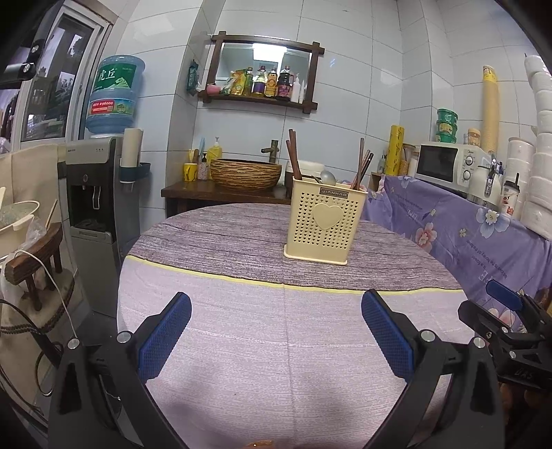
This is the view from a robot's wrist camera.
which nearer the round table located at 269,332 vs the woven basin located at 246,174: The round table
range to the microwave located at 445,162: 80.2 cm
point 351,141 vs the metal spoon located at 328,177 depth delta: 93.9 cm
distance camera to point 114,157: 64.1 cm
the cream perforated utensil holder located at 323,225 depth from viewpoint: 39.0 cm
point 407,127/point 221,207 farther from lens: Point 407,127
